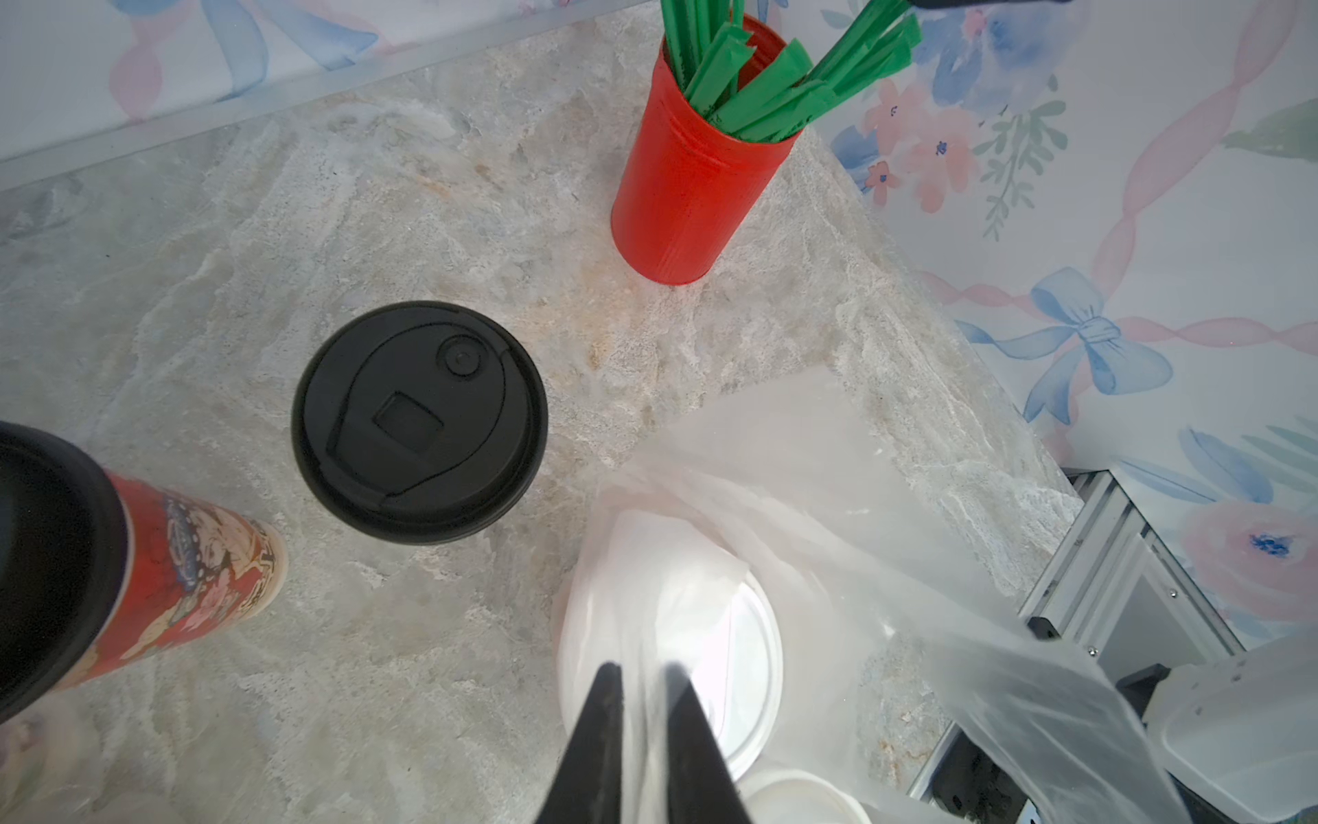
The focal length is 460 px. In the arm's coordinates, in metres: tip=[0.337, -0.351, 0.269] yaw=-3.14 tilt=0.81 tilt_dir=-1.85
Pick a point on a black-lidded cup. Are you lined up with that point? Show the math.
Black-lidded cup: pixel (419, 404)
Going straight down, the gripper lands at: (549, 605)
Gap right in the image ≈ -0.064 m
Gap up in the image ≈ 0.074 m
Image right, in the arm's axes = (cos(yaw), sin(yaw)) = (cos(-3.14), sin(-3.14)) = (-1.000, -0.002)
Image up, in the arm's axes = (-sin(yaw), cos(yaw)) = (0.002, -1.000)
Move = gap right × image right + gap up × image up = -0.064 × (-1.000, -0.002) + 0.074 × (0.002, -1.000) = (0.064, -0.074) m
Goal = tip + move = (0.337, -0.351) + (0.064, -0.074) = (0.401, -0.425) m
Length of the move = √(0.064² + (-0.074)²) = 0.098 m
Lined up (within 0.02 m)? 0.098 ≥ 0.02, so no
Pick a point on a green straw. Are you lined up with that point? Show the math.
Green straw: pixel (743, 110)
Going straight down, the gripper lands at: (549, 605)
Gap right in the image ≈ 0.083 m
Gap up in the image ≈ 0.262 m
Image right, in the arm's axes = (cos(yaw), sin(yaw)) = (cos(-3.14), sin(-3.14)) = (-1.000, -0.002)
Image up, in the arm's axes = (-sin(yaw), cos(yaw)) = (0.002, -1.000)
Move = gap right × image right + gap up × image up = 0.083 × (-1.000, -0.002) + 0.262 × (0.002, -1.000) = (-0.082, -0.262) m
Goal = tip + move = (0.337, -0.351) + (-0.082, -0.262) = (0.255, -0.613) m
Length of the move = √((-0.082)² + (-0.262)²) = 0.275 m
Lined up (within 0.02 m)? 0.275 ≥ 0.02, so no
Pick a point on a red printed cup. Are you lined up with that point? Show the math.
Red printed cup: pixel (134, 568)
Going straight down, the gripper lands at: (549, 605)
Gap right in the image ≈ -0.148 m
Gap up in the image ≈ 0.022 m
Image right, in the arm's axes = (cos(yaw), sin(yaw)) = (cos(-3.14), sin(-3.14)) = (-1.000, -0.002)
Image up, in the arm's axes = (-sin(yaw), cos(yaw)) = (0.002, -1.000)
Move = gap right × image right + gap up × image up = -0.148 × (-1.000, -0.002) + 0.022 × (0.002, -1.000) = (0.148, -0.022) m
Goal = tip + move = (0.337, -0.351) + (0.148, -0.022) = (0.485, -0.373) m
Length of the move = √(0.148² + (-0.022)²) = 0.150 m
Lined up (within 0.02 m)? 0.150 ≥ 0.02, so no
